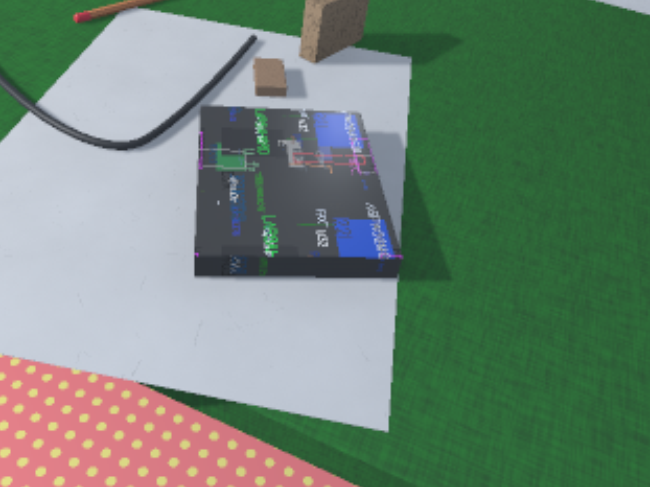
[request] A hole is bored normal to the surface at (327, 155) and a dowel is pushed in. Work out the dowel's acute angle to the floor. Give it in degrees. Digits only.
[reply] 90
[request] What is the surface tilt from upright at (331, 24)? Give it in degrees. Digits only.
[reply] 1
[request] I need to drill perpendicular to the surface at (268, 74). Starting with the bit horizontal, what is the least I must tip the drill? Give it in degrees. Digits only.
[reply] 89
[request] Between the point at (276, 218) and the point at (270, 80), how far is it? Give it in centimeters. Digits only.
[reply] 19
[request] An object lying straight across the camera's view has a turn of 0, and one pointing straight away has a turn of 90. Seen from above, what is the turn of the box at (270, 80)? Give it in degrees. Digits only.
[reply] 83
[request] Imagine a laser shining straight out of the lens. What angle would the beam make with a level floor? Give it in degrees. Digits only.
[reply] 43
